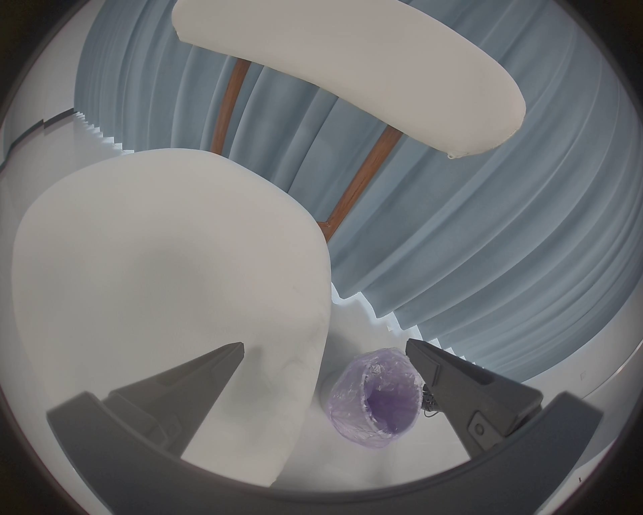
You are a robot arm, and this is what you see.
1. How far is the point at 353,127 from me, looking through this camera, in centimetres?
The range from the camera to the point at 353,127 is 35.6 cm.
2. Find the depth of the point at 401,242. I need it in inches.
Seen from the camera, the point at 401,242 lies at a depth of 20.6 in.
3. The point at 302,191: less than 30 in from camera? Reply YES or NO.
YES.
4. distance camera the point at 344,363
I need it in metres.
The camera is separated from the point at 344,363 by 0.593 m.
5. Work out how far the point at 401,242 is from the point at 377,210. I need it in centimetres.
The direct distance between the point at 401,242 and the point at 377,210 works out to 13.0 cm.
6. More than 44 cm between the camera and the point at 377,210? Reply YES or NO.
YES.
